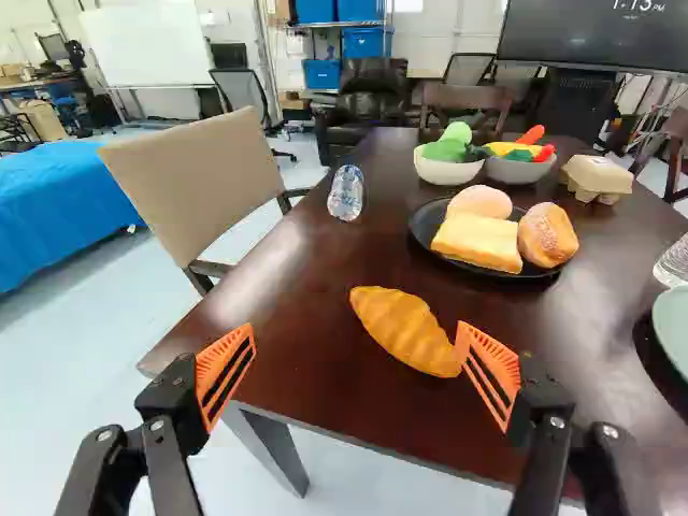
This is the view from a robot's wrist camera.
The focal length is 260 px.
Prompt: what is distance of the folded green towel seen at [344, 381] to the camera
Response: can't see any folded green towel

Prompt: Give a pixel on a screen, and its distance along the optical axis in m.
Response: [602, 41], 2.11m

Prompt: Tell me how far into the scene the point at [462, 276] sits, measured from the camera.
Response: 0.36m

